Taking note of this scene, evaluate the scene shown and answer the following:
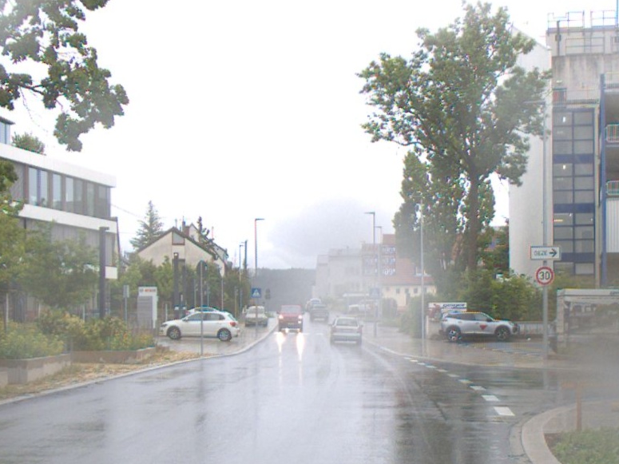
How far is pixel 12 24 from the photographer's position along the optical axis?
23.2 m

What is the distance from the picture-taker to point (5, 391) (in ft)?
81.4

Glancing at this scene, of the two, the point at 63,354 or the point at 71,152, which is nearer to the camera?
the point at 71,152

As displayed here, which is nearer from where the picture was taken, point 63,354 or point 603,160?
point 63,354

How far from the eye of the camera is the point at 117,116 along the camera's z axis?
24759mm

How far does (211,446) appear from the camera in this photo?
15.0 metres

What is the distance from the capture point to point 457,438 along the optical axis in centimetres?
4170

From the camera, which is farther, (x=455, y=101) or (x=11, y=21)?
(x=455, y=101)

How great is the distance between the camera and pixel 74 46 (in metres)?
23.9

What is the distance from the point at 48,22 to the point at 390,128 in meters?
55.1

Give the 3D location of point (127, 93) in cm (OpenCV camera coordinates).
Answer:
(-345, -248, 2477)

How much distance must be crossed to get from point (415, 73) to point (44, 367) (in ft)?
155

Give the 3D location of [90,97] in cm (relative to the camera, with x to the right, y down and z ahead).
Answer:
(-408, -239, 2446)

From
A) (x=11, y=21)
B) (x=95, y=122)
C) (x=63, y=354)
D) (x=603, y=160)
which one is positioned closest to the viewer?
(x=11, y=21)

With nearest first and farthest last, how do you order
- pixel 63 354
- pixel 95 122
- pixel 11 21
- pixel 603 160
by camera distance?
pixel 11 21
pixel 95 122
pixel 63 354
pixel 603 160

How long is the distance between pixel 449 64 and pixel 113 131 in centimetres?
4881

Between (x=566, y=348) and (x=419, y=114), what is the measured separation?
110 ft

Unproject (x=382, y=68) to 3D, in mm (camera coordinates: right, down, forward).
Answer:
(4410, -9362, 78365)

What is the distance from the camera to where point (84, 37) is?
78.9ft

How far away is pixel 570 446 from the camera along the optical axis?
14.2 meters

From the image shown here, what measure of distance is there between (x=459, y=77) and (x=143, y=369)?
4140 cm

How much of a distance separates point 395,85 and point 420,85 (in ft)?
4.99

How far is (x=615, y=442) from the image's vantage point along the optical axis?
14.2 meters
